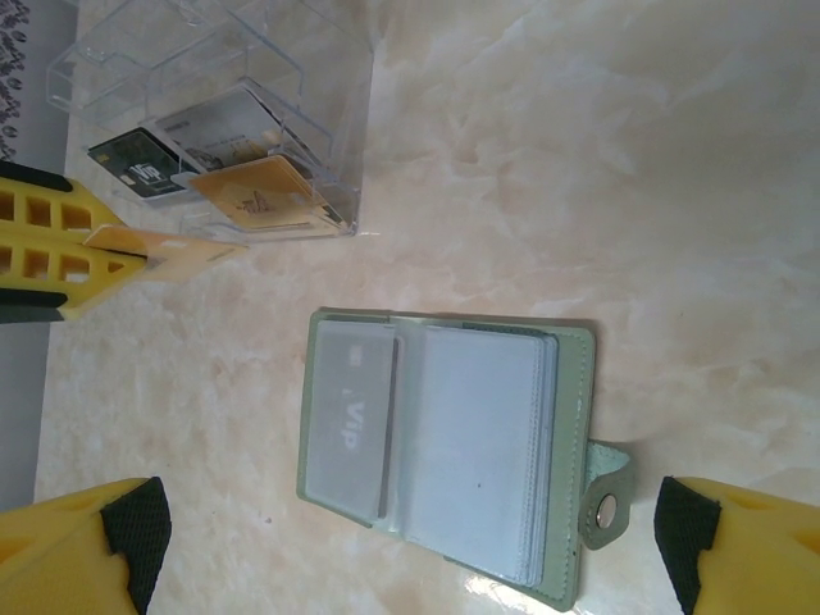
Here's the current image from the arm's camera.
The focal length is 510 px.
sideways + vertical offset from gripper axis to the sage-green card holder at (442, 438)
right 1in / down 3in

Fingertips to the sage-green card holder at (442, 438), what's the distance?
~5in

